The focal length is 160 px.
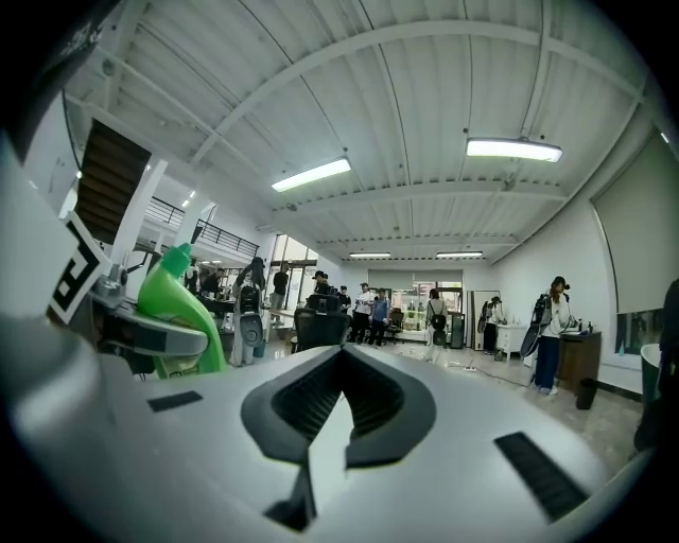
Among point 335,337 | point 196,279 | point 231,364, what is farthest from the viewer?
point 196,279

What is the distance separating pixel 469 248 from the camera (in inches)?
149.07

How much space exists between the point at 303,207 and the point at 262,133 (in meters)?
1.613

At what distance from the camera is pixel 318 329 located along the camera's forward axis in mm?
1441

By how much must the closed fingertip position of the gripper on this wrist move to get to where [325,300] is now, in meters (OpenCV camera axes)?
(-0.136, 0.257, 1.362)

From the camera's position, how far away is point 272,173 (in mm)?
2268

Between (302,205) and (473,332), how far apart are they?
5984mm

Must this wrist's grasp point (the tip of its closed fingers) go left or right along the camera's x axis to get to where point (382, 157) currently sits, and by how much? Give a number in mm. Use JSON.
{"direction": "right", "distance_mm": 552}

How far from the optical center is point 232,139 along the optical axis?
5.186 feet

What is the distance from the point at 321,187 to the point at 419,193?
1567 millimetres

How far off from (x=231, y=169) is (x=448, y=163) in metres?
3.274

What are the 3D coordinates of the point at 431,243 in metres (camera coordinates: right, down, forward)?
(2.295, -0.605, 3.740)

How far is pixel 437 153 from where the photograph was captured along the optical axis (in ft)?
5.125

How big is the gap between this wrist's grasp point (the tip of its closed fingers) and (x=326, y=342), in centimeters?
149.3

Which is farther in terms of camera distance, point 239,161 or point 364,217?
point 364,217

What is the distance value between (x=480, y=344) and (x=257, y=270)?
6.143 metres

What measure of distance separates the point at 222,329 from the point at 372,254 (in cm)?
398.6

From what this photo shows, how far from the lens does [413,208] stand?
2784mm

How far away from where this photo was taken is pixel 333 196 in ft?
9.118

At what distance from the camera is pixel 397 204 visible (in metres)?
2.751

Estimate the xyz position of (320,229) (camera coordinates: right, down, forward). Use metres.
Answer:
(-0.517, -0.994, 4.154)

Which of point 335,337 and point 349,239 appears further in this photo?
point 349,239

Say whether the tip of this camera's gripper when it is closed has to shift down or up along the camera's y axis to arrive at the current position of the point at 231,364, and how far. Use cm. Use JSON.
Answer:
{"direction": "down", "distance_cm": 135.7}

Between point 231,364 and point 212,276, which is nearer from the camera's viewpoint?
point 231,364

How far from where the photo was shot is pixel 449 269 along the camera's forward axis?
453.7 centimetres

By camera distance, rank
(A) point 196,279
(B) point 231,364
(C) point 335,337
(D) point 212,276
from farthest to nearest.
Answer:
(A) point 196,279 → (D) point 212,276 → (B) point 231,364 → (C) point 335,337

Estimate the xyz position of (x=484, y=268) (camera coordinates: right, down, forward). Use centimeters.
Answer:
(454.3, 5.0, 409.4)
